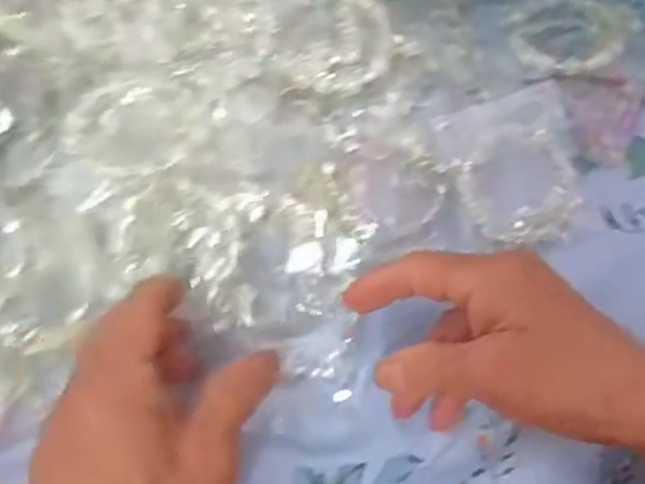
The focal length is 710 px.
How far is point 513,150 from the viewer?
1.132 ft

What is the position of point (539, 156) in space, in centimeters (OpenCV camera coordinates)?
(10.9, -4.3, 34.4)

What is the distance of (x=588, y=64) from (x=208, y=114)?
0.190 metres

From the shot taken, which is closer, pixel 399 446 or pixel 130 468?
pixel 130 468

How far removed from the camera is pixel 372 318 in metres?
0.348

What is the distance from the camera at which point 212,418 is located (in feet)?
0.935

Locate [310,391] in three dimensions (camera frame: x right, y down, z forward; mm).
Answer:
(-3, 70, 347)

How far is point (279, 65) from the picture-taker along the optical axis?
36.1cm

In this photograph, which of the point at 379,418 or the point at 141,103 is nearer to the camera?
the point at 379,418

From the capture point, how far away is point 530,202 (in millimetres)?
341

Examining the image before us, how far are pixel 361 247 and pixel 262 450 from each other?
0.336 feet

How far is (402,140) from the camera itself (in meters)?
0.352

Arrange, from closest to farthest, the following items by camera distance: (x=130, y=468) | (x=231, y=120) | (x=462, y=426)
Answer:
(x=130, y=468)
(x=462, y=426)
(x=231, y=120)

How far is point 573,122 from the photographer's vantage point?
0.350 meters

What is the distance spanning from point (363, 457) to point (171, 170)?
6.26 inches

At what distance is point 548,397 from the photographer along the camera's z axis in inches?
9.48

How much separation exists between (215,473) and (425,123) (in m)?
0.183

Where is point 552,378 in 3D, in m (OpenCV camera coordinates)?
(0.081, 0.049, 0.240)

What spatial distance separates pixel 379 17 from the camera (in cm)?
36.1

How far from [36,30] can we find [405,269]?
23.5 cm

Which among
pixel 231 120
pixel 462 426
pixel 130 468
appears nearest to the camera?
pixel 130 468

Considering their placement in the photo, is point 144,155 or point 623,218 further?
point 144,155

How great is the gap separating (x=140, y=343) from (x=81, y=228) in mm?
98
